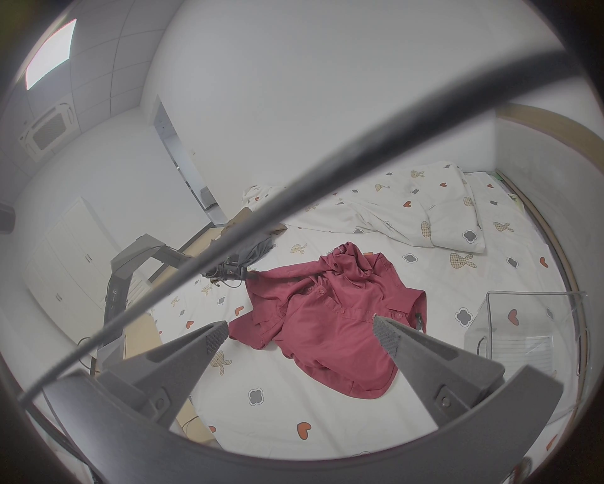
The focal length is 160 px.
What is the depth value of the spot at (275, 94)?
I'd estimate 916 millimeters.

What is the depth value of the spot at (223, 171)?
I'd estimate 1755 millimeters.

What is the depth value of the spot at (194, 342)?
I'd estimate 60 millimeters.

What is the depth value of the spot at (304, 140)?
I'd estimate 1072 millimeters.

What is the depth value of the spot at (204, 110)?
I'd estimate 1269 millimeters.

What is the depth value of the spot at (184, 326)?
I'd estimate 590 millimeters.

